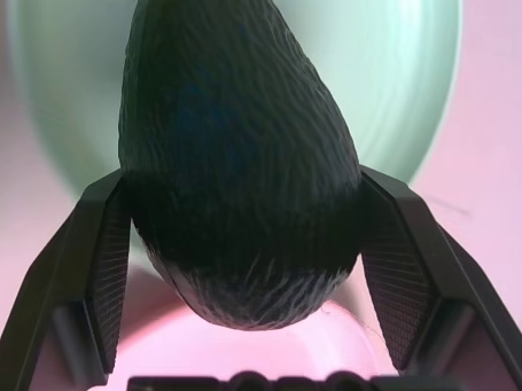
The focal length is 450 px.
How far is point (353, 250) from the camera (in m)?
0.101
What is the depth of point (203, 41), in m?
0.087
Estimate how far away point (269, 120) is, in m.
0.086
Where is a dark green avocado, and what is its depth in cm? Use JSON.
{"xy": [235, 190], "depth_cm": 8.5}
